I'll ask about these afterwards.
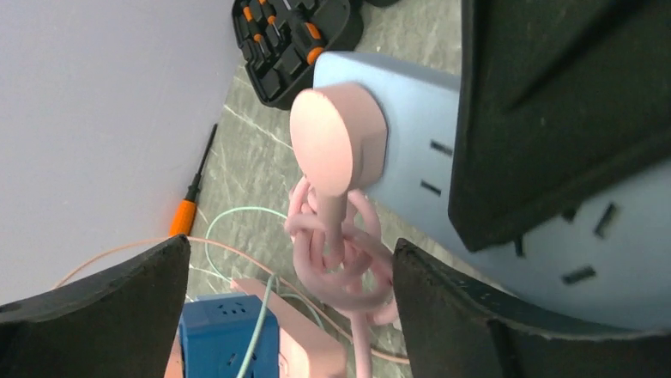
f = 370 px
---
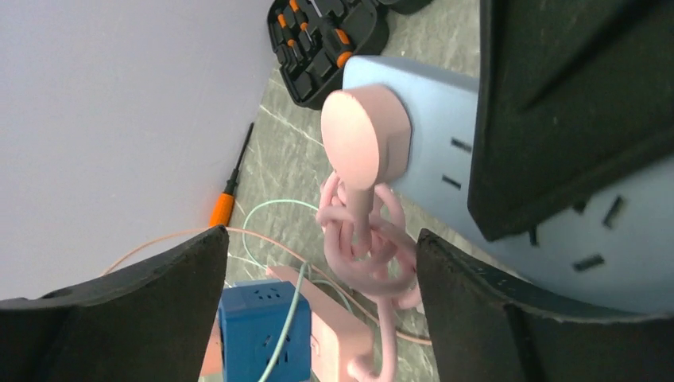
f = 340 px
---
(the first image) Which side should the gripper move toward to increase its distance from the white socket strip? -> Left.
